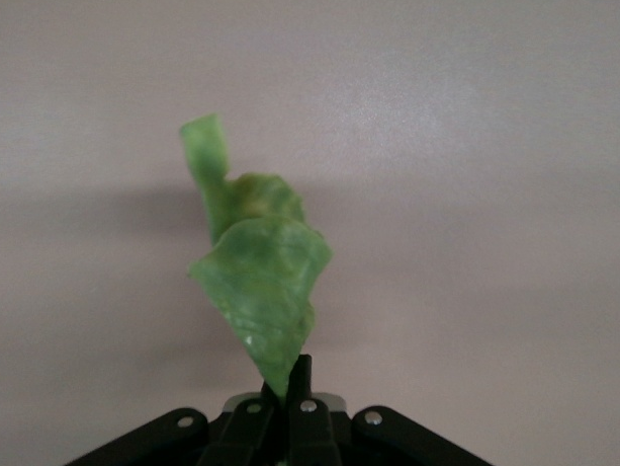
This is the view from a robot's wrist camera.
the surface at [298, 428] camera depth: 106 mm
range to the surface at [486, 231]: 256 mm
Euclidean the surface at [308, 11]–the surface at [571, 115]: 176 mm
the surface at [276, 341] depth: 160 mm
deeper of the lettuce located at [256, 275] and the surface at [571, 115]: The surface at [571, 115]
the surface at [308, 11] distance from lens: 231 mm
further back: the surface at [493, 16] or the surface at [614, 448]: The surface at [614, 448]
